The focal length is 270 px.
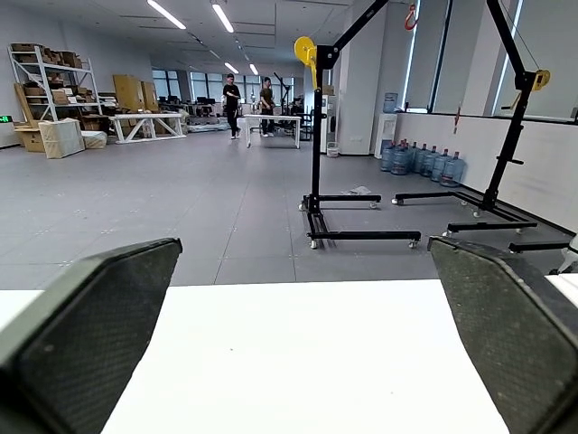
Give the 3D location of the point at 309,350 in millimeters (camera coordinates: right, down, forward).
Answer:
(12, 144, 328)

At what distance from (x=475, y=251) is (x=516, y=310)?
1.9 cm

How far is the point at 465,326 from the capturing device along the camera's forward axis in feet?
0.26

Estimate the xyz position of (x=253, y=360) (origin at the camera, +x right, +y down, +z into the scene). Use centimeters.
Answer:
(-5.3, 14.9, 31.4)

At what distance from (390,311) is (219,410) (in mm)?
250

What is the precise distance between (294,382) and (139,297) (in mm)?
261

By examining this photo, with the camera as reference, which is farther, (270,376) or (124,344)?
(270,376)

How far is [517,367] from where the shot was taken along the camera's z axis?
0.200 ft

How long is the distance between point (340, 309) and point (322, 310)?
0.082 feet

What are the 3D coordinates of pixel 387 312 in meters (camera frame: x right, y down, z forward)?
(0.126, 0.117, 0.390)

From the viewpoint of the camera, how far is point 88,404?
0.189ft

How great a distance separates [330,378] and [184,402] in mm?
148

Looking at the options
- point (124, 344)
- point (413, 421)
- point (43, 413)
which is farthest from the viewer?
point (413, 421)

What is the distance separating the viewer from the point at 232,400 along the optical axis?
0.893 ft

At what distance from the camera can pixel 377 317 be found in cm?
38.0

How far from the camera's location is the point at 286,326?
361 millimetres

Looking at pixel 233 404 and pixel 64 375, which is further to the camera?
pixel 233 404

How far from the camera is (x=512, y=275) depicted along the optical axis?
0.06 m

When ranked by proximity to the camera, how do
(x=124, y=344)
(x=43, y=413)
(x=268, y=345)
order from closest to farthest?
(x=43, y=413) → (x=124, y=344) → (x=268, y=345)

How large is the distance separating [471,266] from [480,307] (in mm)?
11

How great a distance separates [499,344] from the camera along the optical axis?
0.217 ft

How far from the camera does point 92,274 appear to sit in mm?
62

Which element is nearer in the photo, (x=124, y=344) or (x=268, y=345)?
(x=124, y=344)
